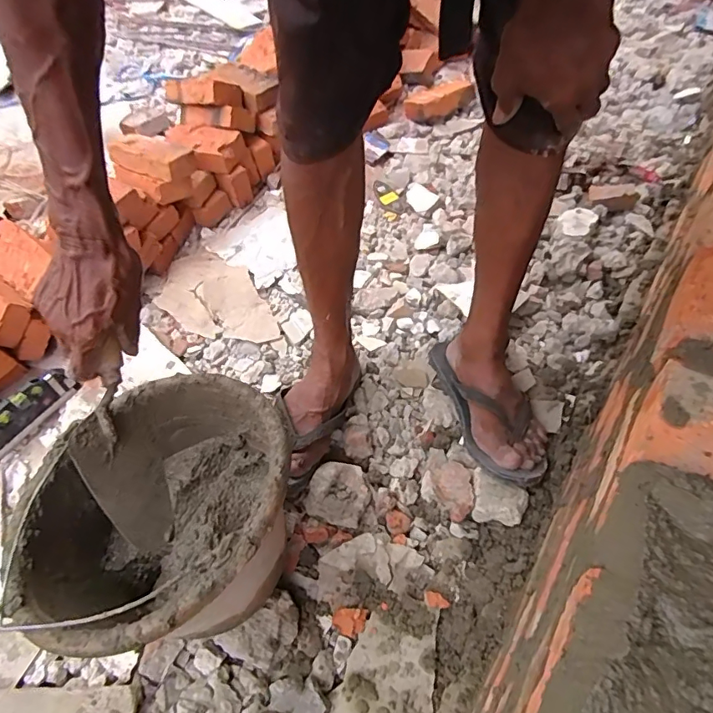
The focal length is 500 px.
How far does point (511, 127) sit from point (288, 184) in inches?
9.70

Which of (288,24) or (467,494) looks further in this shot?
(467,494)

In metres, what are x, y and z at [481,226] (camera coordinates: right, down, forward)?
(0.155, -0.160, 0.649)

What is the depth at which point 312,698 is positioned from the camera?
1.698ft

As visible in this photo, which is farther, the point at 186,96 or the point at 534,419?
the point at 186,96

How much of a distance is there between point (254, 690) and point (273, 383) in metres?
0.428

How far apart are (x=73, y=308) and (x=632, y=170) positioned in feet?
3.788

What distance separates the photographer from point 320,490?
65.9 centimetres

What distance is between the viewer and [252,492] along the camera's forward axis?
57.6 centimetres

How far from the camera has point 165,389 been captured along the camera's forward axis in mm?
551

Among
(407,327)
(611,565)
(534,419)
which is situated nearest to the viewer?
(611,565)

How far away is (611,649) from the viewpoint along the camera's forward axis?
24.5cm

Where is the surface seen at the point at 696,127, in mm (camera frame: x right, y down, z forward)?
(771, -518, 1235)

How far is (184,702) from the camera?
525mm

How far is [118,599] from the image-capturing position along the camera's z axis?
537mm

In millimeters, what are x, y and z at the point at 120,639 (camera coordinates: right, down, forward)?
(-191, 230, 376)

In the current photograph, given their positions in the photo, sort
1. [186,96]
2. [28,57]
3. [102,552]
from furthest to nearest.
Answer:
[186,96]
[102,552]
[28,57]

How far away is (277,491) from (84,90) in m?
0.353

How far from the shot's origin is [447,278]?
0.936 meters

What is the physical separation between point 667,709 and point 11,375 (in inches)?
36.06

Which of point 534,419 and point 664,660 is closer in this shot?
point 664,660

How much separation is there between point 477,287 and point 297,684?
54.6 centimetres

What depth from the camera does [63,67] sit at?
34.5cm
